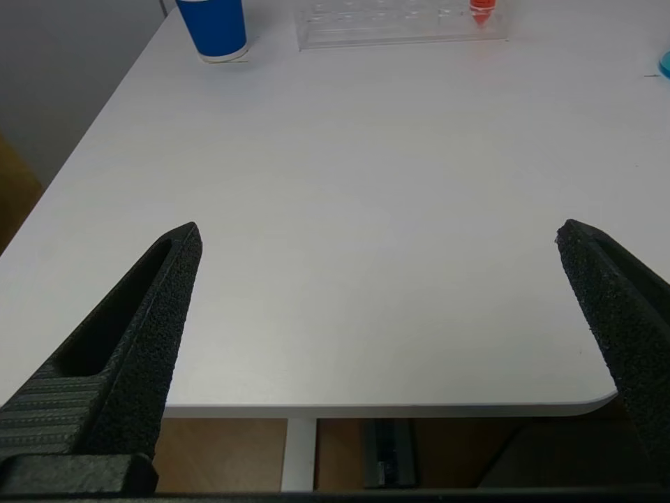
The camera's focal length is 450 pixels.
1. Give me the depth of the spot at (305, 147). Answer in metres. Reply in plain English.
Looking through the camera, the spot at (305, 147) is about 0.396m away.
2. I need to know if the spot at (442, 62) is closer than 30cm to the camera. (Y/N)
N
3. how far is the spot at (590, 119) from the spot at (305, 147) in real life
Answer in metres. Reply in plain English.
The Euclidean distance from the spot at (305, 147) to the spot at (590, 119) measures 0.250m.
